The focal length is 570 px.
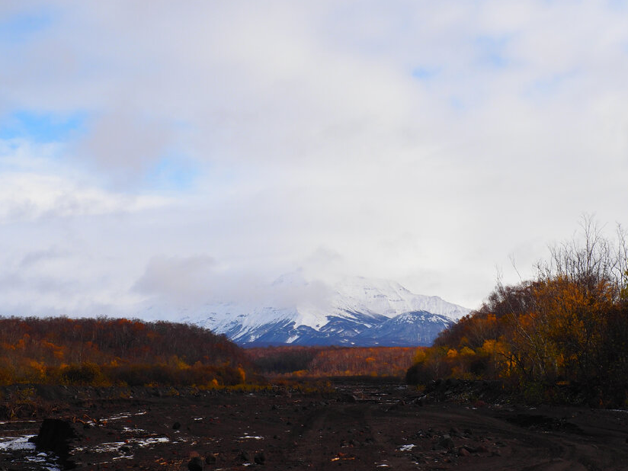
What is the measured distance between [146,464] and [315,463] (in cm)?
390

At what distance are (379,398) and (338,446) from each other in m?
28.5

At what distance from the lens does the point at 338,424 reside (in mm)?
23117

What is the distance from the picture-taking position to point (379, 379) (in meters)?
79.1

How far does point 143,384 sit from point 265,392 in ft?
32.2

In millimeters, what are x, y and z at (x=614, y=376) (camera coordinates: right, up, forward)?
(11413, -5320, 23653)

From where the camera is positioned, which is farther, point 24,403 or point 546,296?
point 546,296

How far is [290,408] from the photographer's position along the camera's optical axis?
31.2 meters

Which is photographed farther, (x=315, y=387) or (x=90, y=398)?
(x=315, y=387)

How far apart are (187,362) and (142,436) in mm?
50687

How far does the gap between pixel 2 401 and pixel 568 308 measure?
24985 mm

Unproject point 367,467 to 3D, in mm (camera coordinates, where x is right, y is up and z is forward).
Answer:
(1129, -5052, 13152)

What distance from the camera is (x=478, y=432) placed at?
19.1m

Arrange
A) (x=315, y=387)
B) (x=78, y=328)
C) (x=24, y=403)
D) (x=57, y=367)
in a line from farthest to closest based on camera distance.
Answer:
(x=78, y=328) > (x=315, y=387) > (x=57, y=367) > (x=24, y=403)

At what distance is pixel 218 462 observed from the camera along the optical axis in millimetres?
13765

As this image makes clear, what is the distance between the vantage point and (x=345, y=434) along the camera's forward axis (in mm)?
19572

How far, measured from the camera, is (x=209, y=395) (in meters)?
39.4

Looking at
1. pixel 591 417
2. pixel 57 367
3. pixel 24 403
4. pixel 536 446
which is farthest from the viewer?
pixel 57 367

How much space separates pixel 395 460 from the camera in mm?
14001

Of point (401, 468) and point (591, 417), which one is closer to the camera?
point (401, 468)

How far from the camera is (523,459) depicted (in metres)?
13.8

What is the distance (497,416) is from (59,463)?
16696 mm

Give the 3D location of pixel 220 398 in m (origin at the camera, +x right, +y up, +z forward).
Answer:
(-6.00, -10.29, 36.94)
